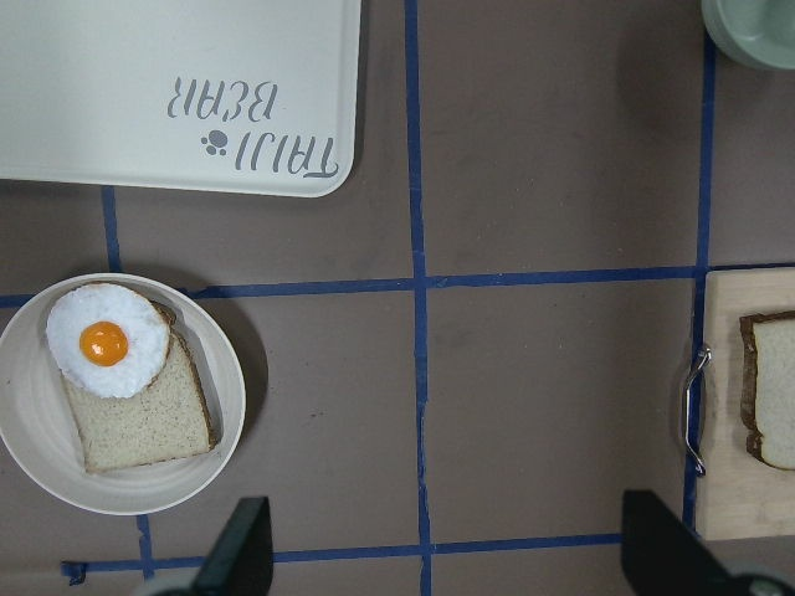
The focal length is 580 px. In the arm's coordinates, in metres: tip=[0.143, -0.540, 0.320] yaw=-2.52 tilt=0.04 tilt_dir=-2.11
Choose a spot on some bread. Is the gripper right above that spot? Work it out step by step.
Bread: at (768, 334)
Going straight down, the gripper lands at: (400, 332)
Offset right in the picture ≈ 0.293 m
Offset up in the picture ≈ -0.005 m
Picture right, in the arm's axes = (cos(yaw), sin(yaw)) = (cos(-2.52), sin(-2.52)) = (-0.813, -0.582)
Picture up, in the arm's axes = (-sin(yaw), cos(yaw)) = (0.582, -0.813)
Move = offset right * picture right + offset up * picture up = 0.293 * (-0.813, -0.582) + (-0.005) * (0.582, -0.813) = (-0.241, -0.166) m
New position = tip + move = (0.143, -0.540) + (-0.241, -0.166) = (-0.098, -0.706) m
Distance to move = sqrt((-0.241)^2 + (-0.166)^2) = 0.293 m
Lined up (within 0.02 m)? 0.293 >= 0.02, so no
